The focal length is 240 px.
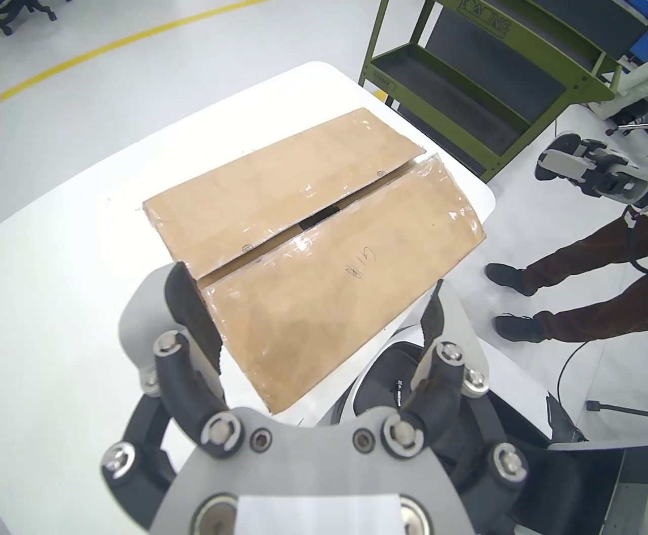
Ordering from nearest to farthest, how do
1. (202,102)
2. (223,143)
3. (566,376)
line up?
(223,143) < (566,376) < (202,102)

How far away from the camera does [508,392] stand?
64.1cm

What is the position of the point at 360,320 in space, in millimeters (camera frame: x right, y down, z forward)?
(44, 48, 234)

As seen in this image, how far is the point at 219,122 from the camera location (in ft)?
1.665

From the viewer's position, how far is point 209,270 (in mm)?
220

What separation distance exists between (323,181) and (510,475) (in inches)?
10.44

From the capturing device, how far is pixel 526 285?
3.822 feet

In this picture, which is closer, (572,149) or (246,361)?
(246,361)

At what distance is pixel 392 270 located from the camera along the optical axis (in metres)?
0.255

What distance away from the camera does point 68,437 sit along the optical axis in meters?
0.287

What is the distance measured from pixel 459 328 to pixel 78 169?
5.434 feet

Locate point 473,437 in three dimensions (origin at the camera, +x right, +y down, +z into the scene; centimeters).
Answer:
(5.1, 5.4, 7.4)

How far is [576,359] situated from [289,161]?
5.530ft

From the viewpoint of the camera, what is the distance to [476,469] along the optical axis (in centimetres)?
6.6

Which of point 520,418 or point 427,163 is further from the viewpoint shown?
point 520,418

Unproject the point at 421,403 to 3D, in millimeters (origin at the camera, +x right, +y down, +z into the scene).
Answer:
(32, 40, 72)

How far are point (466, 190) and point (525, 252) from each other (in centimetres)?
109.4

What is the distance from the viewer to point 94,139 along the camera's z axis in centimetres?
117.3

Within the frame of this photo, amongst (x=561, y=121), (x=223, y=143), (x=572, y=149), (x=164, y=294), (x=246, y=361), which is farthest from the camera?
(x=561, y=121)

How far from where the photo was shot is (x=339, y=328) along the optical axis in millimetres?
229

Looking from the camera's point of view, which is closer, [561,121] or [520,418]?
[520,418]

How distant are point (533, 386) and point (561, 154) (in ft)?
2.385

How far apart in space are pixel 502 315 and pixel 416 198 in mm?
1202
